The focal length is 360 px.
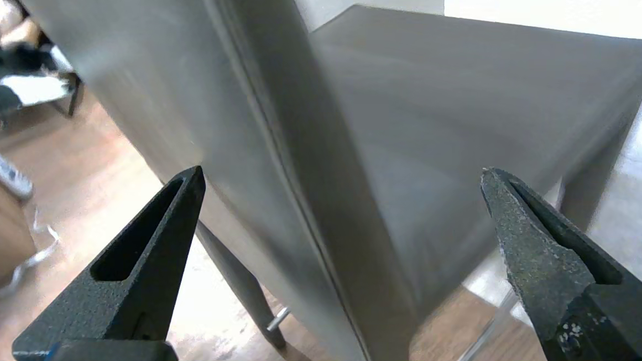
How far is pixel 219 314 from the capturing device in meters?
0.844

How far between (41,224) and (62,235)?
0.133m

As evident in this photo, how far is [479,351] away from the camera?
0.669 m

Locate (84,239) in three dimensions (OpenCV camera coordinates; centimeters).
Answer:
(-71.0, 17.9, 105.8)

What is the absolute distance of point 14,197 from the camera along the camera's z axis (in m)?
1.248

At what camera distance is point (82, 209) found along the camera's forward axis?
116.8cm

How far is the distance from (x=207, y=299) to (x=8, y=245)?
2.051 ft

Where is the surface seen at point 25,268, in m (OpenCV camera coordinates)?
(-0.863, 0.256, 1.020)

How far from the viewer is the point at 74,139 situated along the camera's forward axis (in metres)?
1.540

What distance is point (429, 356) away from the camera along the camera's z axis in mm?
679

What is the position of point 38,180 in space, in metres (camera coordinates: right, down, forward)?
(-1.085, 0.000, 1.355)

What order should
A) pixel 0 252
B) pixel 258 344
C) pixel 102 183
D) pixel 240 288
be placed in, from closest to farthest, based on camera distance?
pixel 240 288 < pixel 258 344 < pixel 0 252 < pixel 102 183

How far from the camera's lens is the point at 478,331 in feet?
2.282

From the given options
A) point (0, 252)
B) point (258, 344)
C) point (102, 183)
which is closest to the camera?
point (258, 344)

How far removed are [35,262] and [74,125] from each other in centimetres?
84.9

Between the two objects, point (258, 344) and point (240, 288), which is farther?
point (258, 344)

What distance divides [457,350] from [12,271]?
3.981 ft

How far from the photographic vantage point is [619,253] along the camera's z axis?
2.436 ft

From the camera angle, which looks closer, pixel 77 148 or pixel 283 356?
pixel 283 356

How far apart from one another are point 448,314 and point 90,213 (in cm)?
110.7

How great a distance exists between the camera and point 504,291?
0.745 m

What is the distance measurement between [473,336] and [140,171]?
1.161 meters

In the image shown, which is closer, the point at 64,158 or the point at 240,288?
the point at 240,288
